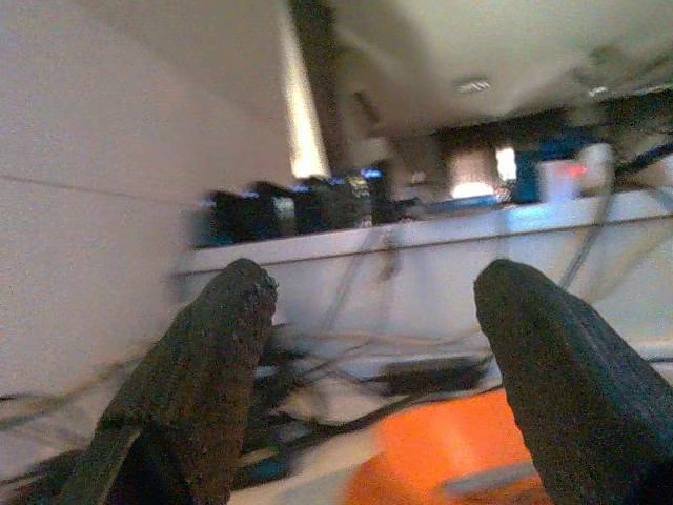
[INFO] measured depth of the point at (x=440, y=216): 23.6 in
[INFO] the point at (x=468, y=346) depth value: 24.0 in
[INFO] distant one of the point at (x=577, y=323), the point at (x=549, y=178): The point at (x=549, y=178)
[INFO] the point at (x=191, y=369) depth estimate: 2.6 in
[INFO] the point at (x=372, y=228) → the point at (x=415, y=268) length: 3.5 in
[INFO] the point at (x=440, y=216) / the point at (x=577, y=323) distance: 21.3 in
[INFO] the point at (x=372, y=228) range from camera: 25.3 in
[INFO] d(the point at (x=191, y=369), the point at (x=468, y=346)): 23.3 in
